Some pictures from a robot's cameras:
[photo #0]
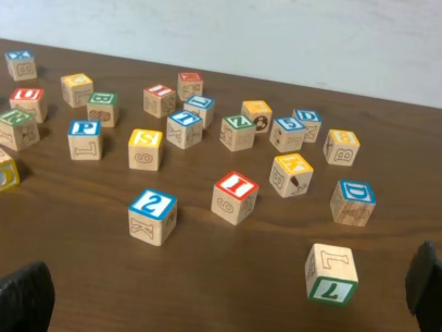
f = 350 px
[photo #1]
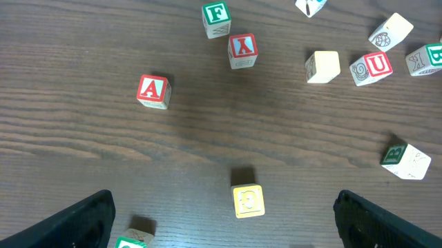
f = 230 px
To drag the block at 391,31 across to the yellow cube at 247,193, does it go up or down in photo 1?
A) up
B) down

B)

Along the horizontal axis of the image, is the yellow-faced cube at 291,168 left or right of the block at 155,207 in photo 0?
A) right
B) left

A)

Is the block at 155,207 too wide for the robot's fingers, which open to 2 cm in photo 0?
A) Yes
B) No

A)

